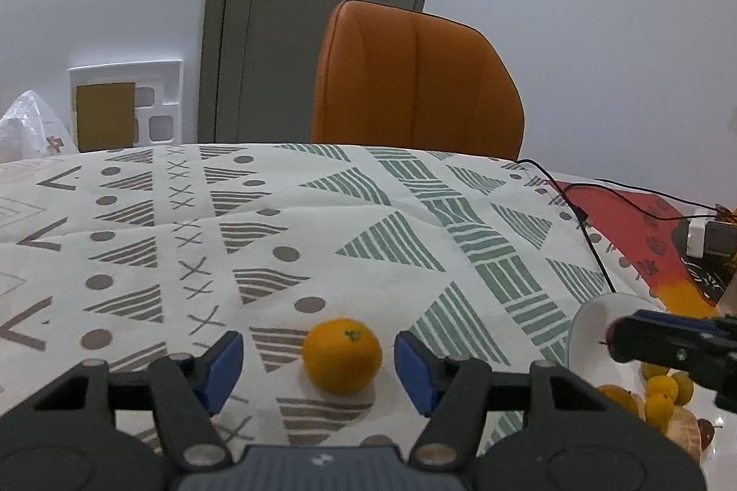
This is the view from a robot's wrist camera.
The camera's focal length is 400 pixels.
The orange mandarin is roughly 0.038 m across.
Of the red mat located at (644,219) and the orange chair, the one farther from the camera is the orange chair.
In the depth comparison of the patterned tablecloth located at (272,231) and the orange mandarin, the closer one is the orange mandarin.
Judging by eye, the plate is 0.212 m from the camera.
